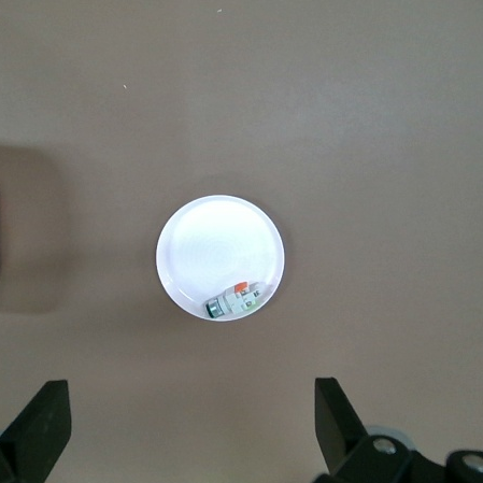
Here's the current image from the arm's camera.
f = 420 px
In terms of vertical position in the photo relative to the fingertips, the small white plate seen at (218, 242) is further up.
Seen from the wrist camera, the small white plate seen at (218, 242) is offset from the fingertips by 1.3cm to the right.
